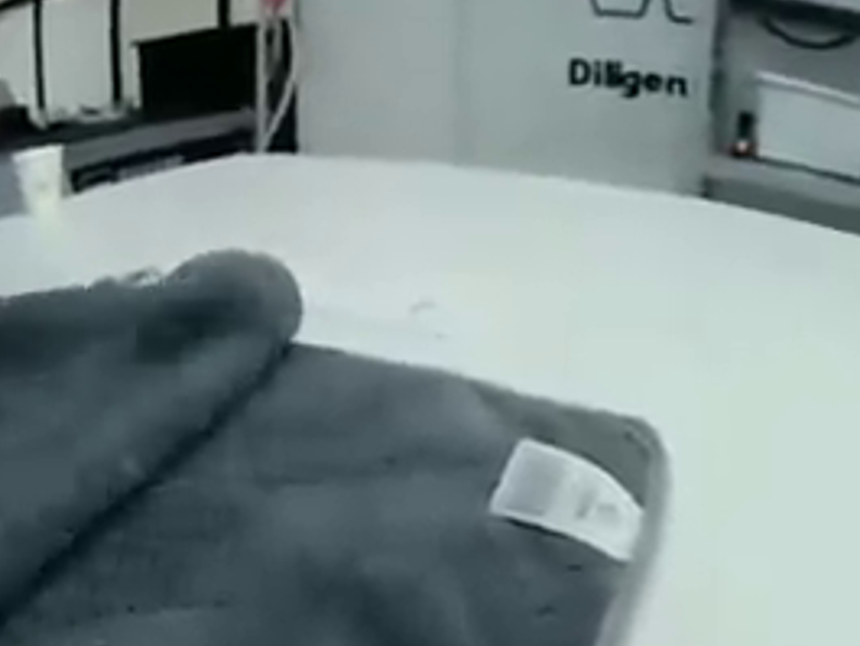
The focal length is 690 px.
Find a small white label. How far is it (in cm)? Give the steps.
Pixel: (550, 491)
Edge pixels: (504, 473), (641, 523)
Span in pixels = √((641 − 504)² + (523 − 473)²) = 146 px
Actual span ≈ 5.0 cm
Distance = focal length × actual span / span in pixels = 690 × 5.0 / 146 = 23.6 cm
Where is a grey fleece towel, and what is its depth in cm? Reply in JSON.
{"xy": [183, 527], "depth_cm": 21.7}
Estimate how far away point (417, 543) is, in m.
0.21
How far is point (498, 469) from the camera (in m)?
0.25
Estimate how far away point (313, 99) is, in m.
2.64
